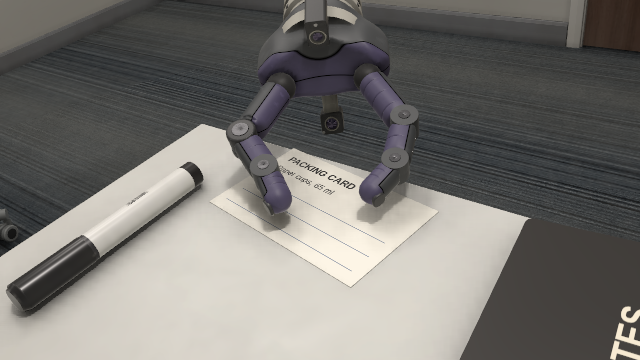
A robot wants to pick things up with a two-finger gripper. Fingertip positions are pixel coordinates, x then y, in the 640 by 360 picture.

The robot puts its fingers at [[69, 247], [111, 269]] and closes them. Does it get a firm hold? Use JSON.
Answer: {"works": true}

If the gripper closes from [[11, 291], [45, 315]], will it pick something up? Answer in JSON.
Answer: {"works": false, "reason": "off_balance"}

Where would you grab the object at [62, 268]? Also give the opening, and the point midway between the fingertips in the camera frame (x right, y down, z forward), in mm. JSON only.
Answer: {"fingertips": [[87, 226], [141, 256]], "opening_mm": 57, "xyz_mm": [-126, 37, 357]}

